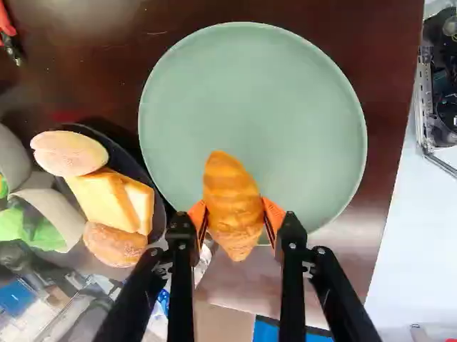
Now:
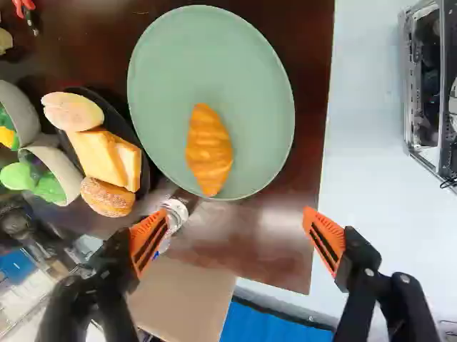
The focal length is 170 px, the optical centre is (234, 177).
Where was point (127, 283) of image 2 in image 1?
on the gripper
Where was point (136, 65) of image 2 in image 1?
[151, 99]
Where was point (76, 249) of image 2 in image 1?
[76, 272]
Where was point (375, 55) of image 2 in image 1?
hidden
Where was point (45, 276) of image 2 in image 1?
[45, 305]
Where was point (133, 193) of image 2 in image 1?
[145, 236]
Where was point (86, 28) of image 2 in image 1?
[81, 53]
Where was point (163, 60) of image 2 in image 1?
[186, 91]
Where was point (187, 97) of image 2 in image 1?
[216, 133]
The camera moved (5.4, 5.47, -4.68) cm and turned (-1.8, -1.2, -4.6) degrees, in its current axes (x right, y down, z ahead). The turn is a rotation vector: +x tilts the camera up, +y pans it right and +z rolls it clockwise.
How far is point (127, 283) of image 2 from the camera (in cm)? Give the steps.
Match in image 1: it moves with the camera, so can't triangulate
Depth by eye ≈ 11.1 cm
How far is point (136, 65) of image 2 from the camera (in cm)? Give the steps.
Match in image 1: (151, 99)
Lens distortion: small
Without the rotation = (151, 99) rotated by (1.8, 1.2, 4.6) degrees = (161, 87)
Disparity in x = 161 − 136 = 25 px
Pixels from centre = 161 − 234 = -73 px
Depth = (focal length × move right − pixels from centre × move ahead) / disparity = (170 × 5.4 − (-73) × (-4.68)) / 25 = (918 − 341.64) / 25 = 576.36 / 25 = 23.1 cm
